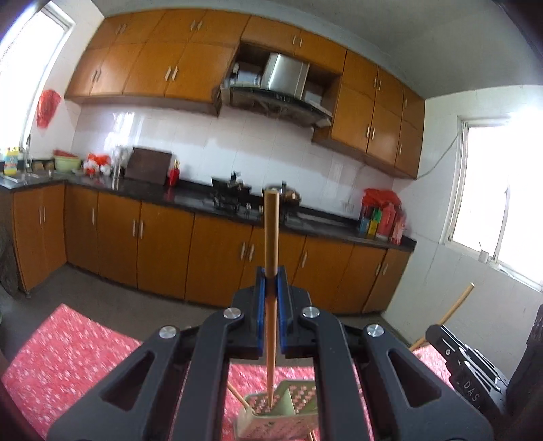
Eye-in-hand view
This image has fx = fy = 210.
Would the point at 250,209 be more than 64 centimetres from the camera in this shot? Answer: yes
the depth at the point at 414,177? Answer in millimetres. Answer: I'd say 1764 millimetres.
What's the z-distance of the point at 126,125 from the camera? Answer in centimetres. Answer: Roughly 149.1 centimetres.
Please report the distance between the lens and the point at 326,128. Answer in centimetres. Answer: Somewhere near 157.6 centimetres.
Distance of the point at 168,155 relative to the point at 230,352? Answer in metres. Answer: Around 1.887 metres, point to point.
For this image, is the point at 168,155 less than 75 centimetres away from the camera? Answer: no
